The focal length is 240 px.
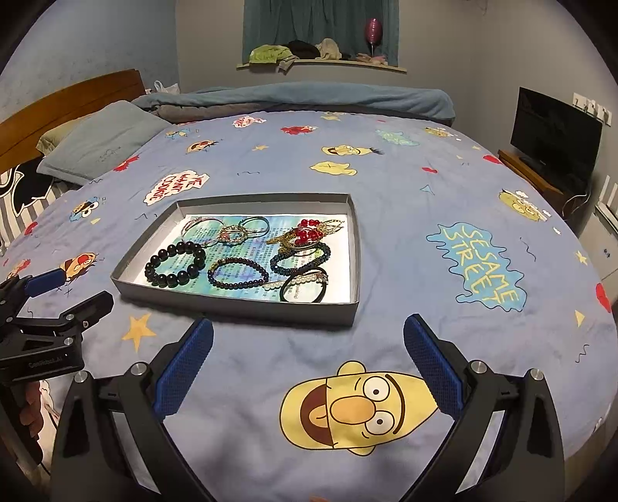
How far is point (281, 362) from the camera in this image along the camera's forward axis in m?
0.191

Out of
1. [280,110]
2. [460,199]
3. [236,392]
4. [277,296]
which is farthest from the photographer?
[280,110]

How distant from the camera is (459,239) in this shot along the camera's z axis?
29.3cm

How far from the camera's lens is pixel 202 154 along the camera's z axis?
625mm

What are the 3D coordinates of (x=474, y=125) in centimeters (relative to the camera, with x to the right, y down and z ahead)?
(159.5, -120.5, 157.7)

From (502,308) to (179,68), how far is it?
2.896 m

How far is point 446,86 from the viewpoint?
162.8 cm

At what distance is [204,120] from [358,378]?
51.14 inches

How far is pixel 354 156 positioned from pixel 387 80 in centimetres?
197.0

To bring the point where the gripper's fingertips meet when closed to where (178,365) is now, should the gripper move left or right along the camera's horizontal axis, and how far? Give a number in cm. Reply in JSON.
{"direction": "left", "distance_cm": 4.8}

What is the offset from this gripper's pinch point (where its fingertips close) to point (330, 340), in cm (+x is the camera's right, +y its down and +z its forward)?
(2.0, 4.0, 7.2)

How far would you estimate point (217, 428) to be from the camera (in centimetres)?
15.4

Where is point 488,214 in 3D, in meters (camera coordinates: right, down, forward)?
(0.336, -0.071, 0.339)

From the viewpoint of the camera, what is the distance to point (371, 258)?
0.277 meters

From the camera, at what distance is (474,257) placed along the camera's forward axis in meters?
0.266

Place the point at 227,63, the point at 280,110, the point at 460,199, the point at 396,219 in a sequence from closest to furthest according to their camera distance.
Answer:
the point at 396,219 < the point at 460,199 < the point at 280,110 < the point at 227,63

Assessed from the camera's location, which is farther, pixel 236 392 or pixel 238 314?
pixel 238 314

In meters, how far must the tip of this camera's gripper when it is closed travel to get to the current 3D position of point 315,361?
0.084

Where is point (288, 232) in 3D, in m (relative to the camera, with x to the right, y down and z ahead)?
(-0.024, -0.028, 0.319)

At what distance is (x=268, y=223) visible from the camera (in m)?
0.338

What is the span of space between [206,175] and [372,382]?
524 millimetres

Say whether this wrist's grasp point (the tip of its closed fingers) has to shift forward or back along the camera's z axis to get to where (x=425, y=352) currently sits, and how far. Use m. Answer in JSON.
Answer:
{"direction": "back", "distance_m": 0.047}

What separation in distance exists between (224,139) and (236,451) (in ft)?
2.762

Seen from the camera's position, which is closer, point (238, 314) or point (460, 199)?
point (238, 314)

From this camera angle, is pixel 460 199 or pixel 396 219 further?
pixel 460 199

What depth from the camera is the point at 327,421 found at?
6.10 inches

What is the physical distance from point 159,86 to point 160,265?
84.77 inches
